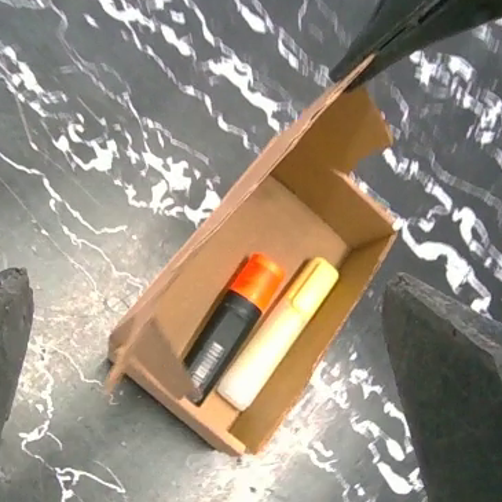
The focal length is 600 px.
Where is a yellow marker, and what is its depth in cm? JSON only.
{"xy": [248, 376], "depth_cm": 37.2}
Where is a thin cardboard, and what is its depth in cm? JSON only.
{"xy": [296, 213], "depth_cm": 43.7}
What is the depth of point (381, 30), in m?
0.25
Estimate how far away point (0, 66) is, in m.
0.43
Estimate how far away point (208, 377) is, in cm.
36.8
